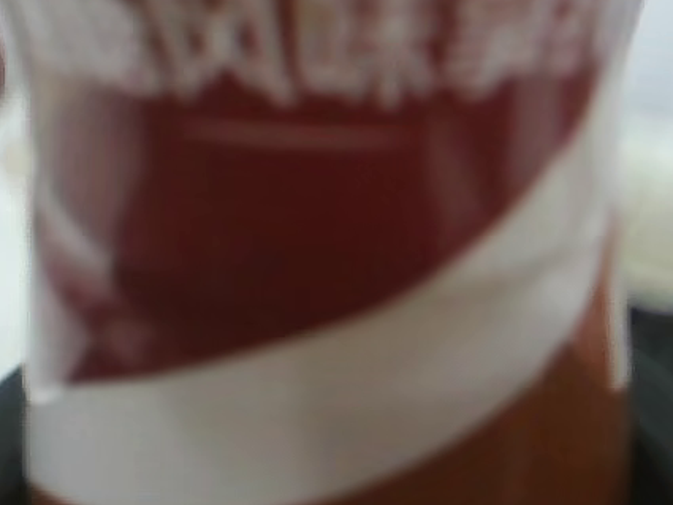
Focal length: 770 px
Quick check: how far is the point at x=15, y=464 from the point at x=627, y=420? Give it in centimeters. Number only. 6.1
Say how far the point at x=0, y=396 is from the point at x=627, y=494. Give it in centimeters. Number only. 6.6
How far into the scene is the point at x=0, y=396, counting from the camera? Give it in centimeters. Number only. 8.8
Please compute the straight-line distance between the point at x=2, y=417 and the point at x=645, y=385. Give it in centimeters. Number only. 7.0
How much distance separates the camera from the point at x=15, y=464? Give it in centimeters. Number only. 7.6
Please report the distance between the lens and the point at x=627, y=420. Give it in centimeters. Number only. 8.2
